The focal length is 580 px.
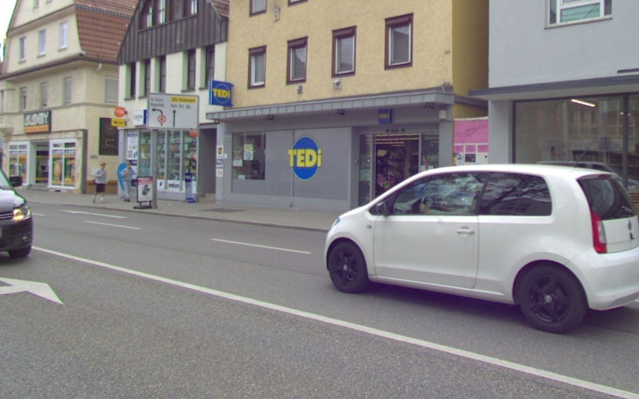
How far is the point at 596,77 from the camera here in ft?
40.6

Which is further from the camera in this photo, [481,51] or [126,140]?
[126,140]

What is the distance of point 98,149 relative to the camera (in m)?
32.4

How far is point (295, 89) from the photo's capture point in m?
19.8

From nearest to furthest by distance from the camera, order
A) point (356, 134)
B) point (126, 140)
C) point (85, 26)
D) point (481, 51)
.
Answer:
point (481, 51)
point (356, 134)
point (126, 140)
point (85, 26)

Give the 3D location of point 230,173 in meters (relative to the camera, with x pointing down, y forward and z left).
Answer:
(-0.99, 22.48, 3.36)

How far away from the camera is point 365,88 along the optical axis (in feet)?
57.3

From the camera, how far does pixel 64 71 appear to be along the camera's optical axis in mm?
33580

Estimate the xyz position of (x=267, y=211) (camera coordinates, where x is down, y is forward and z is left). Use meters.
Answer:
(0.35, 19.72, 1.72)

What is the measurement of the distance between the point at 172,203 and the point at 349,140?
9992mm

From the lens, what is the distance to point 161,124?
20.8 metres

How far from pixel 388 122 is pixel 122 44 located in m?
17.3

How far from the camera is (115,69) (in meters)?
32.7

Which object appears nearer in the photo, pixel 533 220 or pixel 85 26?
pixel 533 220

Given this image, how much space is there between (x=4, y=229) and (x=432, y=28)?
11224mm

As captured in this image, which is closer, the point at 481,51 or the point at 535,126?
the point at 535,126

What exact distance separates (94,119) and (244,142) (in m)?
13.5

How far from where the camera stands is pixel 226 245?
11.1 m

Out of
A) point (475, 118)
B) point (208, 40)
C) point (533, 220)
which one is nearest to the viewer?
point (533, 220)

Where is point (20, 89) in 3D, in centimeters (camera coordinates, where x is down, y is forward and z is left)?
(-697, 3845, 1905)

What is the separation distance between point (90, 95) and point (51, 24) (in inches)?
260

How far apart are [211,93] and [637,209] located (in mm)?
18912

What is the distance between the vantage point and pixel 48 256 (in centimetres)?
954
